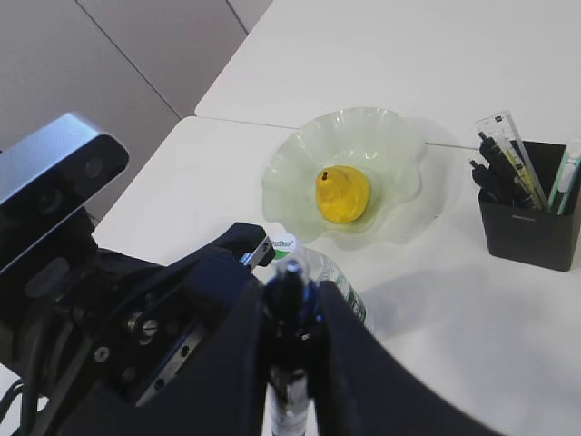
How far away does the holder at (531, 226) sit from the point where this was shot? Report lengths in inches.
15.9 inches

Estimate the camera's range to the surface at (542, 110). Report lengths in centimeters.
56.1 centimeters

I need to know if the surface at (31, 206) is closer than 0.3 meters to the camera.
Yes

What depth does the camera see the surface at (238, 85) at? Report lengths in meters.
0.907 meters

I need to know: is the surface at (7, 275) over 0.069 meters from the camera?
Yes

